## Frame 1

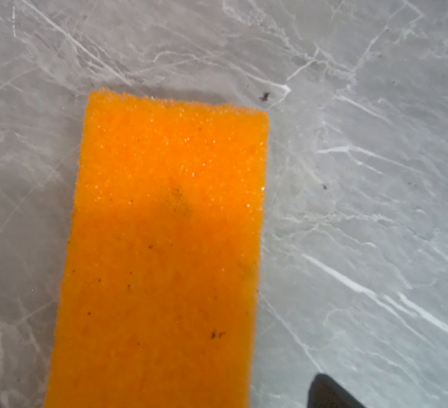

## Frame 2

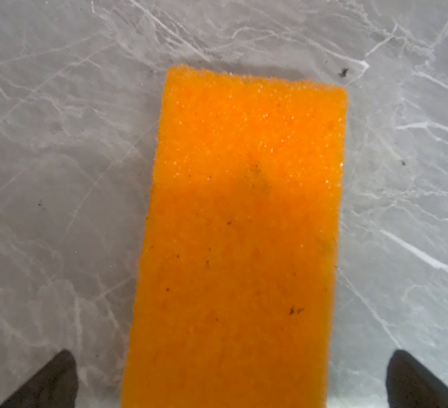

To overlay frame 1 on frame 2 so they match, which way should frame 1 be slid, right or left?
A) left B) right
B
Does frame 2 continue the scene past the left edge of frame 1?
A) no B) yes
B
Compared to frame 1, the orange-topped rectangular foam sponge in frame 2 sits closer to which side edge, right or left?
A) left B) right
B
